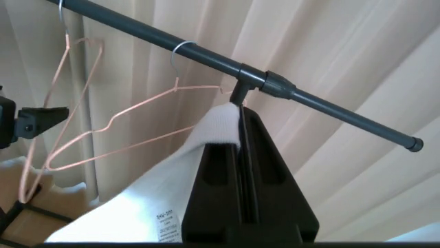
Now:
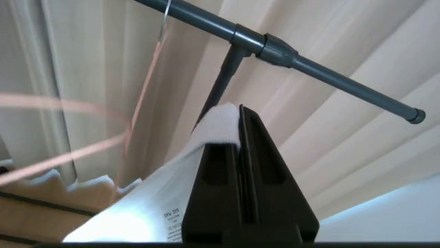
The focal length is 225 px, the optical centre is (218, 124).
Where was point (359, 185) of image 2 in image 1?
[380, 218]
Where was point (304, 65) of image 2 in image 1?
[302, 97]
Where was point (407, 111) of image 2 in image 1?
[405, 140]
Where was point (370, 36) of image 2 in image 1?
[376, 69]
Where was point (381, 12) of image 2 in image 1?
[384, 48]
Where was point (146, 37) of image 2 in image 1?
[169, 69]
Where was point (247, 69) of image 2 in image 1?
[259, 100]
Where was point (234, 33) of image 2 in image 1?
[240, 71]
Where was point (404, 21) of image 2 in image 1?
[407, 56]
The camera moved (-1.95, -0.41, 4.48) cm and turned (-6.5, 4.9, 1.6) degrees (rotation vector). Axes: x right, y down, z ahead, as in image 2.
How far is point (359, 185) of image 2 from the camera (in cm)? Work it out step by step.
Match in image 1: (380, 218)
Lens distortion: small
With the camera's turn undone = (380, 218) rotated by (6.5, -4.9, -1.6) degrees = (349, 181)
Parallax in x = 349 - 359 = -10 px
Pixels from centre = 349 - 218 = 131 px
Depth = (focal length × move right - pixels from centre × move ahead) / parallax = (225 × (-1.95) - 131 × 4.48) / (-10) = (-438.75 - 586.88) / (-10) = -1025.63 / (-10) = 102.6 cm
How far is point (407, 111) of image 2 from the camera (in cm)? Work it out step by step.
Match in image 1: (405, 140)
Lens distortion: small
With the camera's turn undone = (405, 140) rotated by (6.5, -4.9, -1.6) degrees = (375, 110)
Parallax in x = 375 - 407 = -32 px
Pixels from centre = 375 - 218 = 157 px
Depth = (focal length × move right - pixels from centre × move ahead) / parallax = (225 × (-1.95) - 157 × 4.48) / (-32) = (-438.75 - 703.36) / (-32) = -1142.11 / (-32) = 35.7 cm
